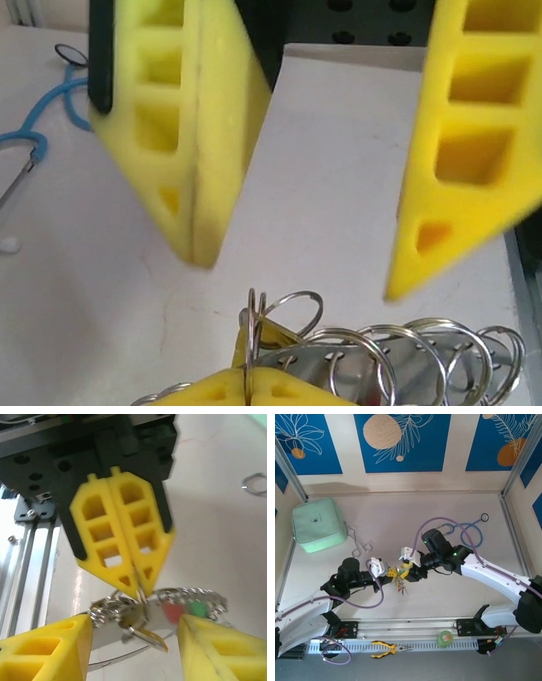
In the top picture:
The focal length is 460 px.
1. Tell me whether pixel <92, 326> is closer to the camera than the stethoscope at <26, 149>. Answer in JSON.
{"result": true}
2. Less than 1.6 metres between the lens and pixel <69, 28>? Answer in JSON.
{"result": true}
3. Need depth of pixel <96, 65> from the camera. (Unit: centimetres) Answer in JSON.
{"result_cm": 9.0}
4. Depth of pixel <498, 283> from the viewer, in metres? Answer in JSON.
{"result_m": 0.335}
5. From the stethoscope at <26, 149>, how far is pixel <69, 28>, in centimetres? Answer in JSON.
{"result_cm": 43.1}
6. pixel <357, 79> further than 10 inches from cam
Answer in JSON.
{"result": true}
